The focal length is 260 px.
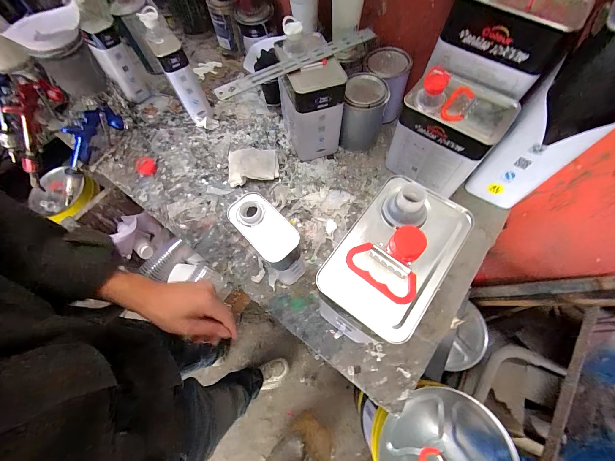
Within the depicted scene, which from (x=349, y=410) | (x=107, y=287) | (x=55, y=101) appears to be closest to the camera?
(x=107, y=287)

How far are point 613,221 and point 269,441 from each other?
4.331 ft

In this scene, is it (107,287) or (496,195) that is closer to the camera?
(107,287)

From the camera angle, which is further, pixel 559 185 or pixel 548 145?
pixel 559 185

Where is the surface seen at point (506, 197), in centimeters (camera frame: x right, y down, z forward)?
(40.9, -6.7, 53.6)

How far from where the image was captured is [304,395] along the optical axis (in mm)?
1149

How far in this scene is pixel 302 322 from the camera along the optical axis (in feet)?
1.632

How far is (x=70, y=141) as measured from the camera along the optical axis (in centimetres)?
71.7

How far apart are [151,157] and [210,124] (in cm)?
17.2

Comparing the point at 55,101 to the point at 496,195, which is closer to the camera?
the point at 496,195

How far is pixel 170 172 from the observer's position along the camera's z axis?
2.119 ft

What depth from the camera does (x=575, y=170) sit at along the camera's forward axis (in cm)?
46.5

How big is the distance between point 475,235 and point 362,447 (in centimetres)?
102.8

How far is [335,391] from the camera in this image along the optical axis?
113.5 centimetres

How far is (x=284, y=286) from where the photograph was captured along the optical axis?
0.522 metres

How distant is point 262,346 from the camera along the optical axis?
125.9 cm

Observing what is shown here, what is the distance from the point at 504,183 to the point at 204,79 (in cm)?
85.2

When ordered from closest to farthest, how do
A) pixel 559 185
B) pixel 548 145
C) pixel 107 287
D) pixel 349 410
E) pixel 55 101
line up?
pixel 107 287 → pixel 548 145 → pixel 559 185 → pixel 55 101 → pixel 349 410

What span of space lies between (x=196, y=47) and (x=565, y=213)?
112.7 centimetres

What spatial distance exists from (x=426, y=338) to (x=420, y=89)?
436 millimetres

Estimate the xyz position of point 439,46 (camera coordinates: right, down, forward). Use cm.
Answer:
(23.5, -32.7, 46.3)

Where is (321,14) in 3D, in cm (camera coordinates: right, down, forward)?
(3.4, -52.8, 63.7)

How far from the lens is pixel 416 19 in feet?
1.848
